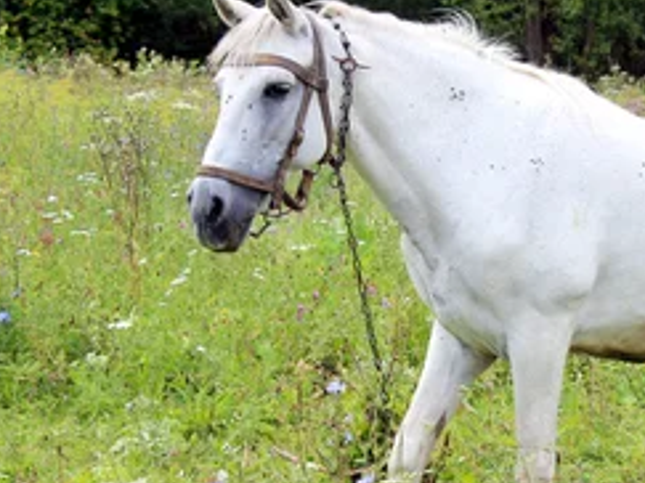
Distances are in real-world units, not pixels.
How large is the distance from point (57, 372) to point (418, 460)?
16.3ft

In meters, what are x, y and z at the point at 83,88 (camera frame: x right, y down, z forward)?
(-2.03, -1.30, 29.90)

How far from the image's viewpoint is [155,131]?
2284cm

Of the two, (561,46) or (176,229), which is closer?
(176,229)

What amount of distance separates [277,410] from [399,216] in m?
3.65

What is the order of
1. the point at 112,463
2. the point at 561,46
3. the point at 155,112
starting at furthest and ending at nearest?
the point at 561,46, the point at 155,112, the point at 112,463

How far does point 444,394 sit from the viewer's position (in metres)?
10.2

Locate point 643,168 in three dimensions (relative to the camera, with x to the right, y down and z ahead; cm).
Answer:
(97, -22, 1055)

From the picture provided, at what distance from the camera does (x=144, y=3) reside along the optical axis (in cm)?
7970

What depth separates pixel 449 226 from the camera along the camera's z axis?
997 centimetres

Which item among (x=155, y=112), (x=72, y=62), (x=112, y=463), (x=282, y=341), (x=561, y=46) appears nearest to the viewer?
(x=112, y=463)

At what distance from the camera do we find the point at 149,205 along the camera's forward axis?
58.9 feet

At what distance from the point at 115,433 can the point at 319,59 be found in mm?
4326

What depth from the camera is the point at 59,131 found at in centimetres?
2362

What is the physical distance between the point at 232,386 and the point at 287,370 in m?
0.24

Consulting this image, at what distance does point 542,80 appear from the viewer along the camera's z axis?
1058cm

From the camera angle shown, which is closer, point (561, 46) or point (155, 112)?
point (155, 112)

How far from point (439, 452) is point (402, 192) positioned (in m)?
1.88

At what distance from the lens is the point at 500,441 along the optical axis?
1226 cm

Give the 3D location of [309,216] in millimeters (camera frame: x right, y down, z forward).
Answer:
(-73, -138, 19240)

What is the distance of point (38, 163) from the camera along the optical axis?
2120 cm

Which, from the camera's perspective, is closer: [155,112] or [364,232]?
[364,232]

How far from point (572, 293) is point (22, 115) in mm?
15279
